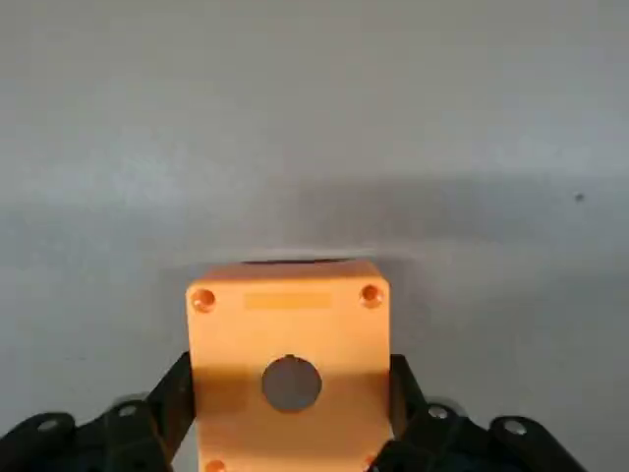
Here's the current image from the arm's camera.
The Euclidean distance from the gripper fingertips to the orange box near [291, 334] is 31 mm.
